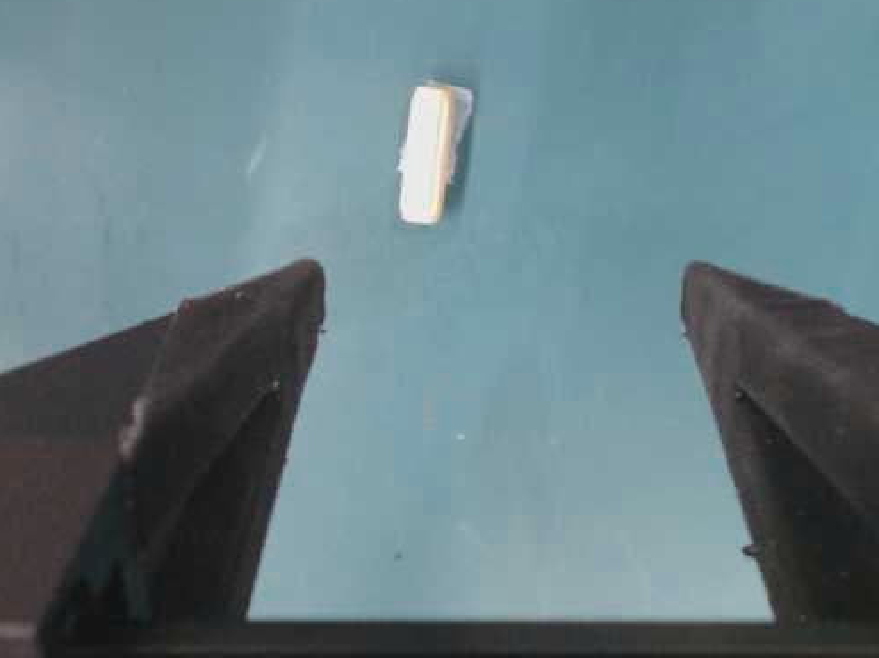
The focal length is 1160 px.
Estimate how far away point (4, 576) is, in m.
0.079
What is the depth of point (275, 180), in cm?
21.1
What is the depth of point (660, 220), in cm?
21.2
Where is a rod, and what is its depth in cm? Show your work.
Location: (428, 152)
Edge pixels: (414, 224), (447, 82)
Span in the image = sqrt((447 - 414)^2 + (224 - 82)^2) = 146 px
True span ≈ 2.6 cm
Depth = focal length * true span / span in the image = 1160 * 2.6 / 146 = 20.7 cm
